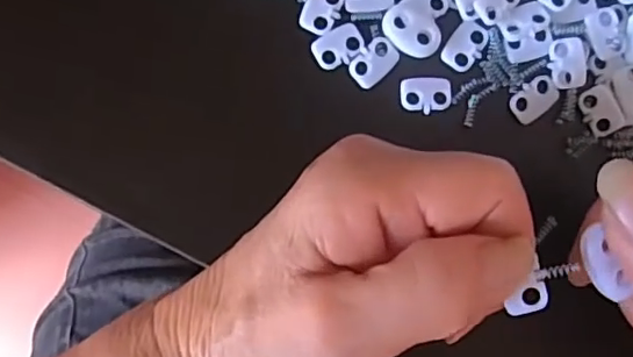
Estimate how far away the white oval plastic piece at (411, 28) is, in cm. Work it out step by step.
Edge pixels: (391, 7), (435, 51)
True size ≈ 2.3 cm
Size in pixels = sqrt((435 - 391)^2 + (51 - 7)^2) = 62 px
Focal length ≈ 660 px
Distance = focal length * true size / size in pixels = 660 * 2.3 / 62 = 24.5 cm
